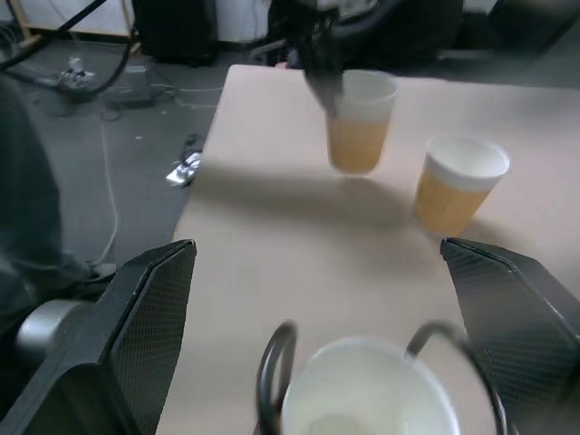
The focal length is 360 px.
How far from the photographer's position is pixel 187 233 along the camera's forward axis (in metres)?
0.342

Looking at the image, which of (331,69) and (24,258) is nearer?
(331,69)

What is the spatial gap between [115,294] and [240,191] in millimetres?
326

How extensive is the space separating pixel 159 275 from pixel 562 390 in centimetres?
7.8

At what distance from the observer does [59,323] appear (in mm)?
360

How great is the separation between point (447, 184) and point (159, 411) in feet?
0.991

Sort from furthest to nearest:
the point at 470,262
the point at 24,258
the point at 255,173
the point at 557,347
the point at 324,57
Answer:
the point at 24,258
the point at 255,173
the point at 324,57
the point at 470,262
the point at 557,347

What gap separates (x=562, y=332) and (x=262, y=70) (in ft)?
2.130

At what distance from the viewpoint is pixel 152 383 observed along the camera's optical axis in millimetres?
69

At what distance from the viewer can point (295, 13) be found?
0.939 feet

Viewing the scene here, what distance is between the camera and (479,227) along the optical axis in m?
0.371

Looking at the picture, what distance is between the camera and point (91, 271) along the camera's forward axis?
1094mm

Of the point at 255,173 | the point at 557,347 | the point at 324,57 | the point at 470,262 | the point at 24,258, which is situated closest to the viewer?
the point at 557,347

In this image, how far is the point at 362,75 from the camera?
37.6 centimetres

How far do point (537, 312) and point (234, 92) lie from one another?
55.9cm

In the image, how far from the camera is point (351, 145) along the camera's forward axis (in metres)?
0.378

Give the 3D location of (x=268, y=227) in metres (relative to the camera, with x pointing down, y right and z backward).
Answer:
(0.011, -0.016, -0.354)

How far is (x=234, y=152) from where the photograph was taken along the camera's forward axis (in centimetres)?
44.5

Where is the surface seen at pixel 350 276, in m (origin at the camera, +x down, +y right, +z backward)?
(0.053, 0.058, -0.317)

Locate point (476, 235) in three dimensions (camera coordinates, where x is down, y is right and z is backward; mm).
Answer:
(19, 195, -363)

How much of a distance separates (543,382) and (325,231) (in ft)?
0.958

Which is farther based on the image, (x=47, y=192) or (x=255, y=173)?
(x=47, y=192)

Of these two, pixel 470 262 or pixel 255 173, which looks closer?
pixel 470 262
